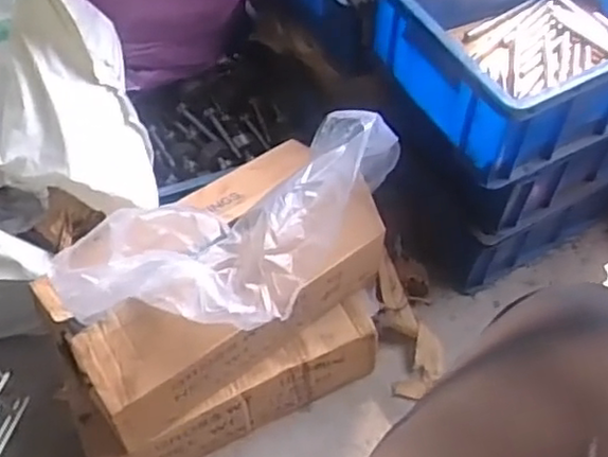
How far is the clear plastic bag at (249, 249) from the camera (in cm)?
72.8
